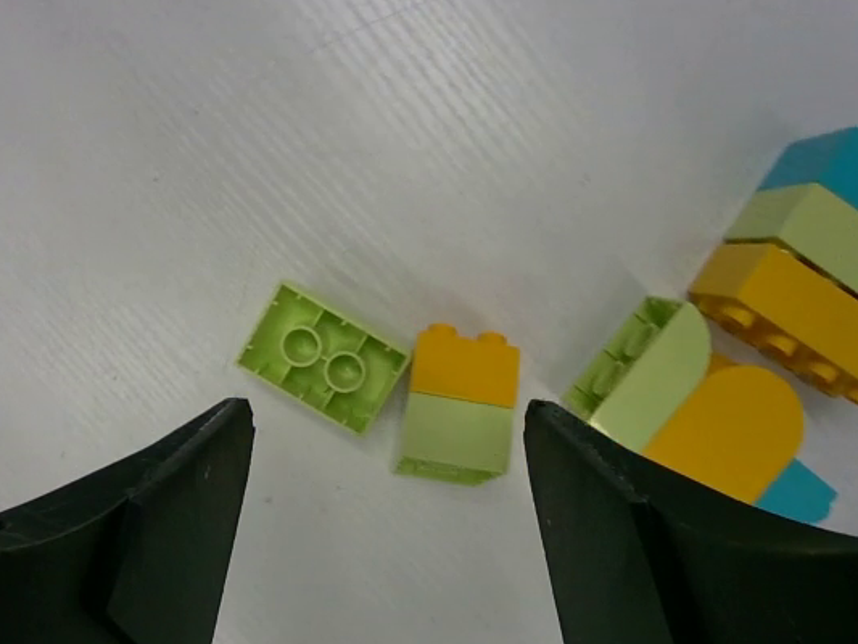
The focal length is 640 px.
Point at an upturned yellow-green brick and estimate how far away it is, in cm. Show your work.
Location: (321, 358)
Endpoints: (260, 321), (387, 397)
Span in pixels = sqrt((387 - 260)**2 + (397 - 321)**2) = 148 px
True span ~ 4.6 cm
Depth = focal length * true span / span in pixels = 640 * 4.6 / 148 = 19.9 cm
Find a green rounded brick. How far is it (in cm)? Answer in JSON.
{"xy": [641, 372], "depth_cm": 18.8}
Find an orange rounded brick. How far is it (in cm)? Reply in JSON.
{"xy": [738, 432], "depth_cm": 18.9}
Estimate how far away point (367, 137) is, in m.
0.210
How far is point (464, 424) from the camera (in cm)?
18.3
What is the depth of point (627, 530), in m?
0.084
